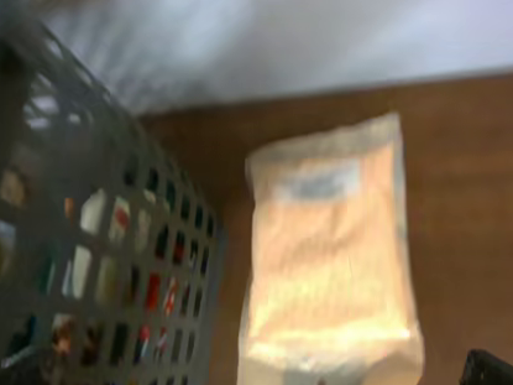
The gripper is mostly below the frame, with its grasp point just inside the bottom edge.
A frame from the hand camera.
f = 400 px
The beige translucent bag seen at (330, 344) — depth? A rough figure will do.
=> 323 millimetres
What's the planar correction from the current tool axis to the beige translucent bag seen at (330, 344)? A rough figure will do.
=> right 52 millimetres and down 153 millimetres
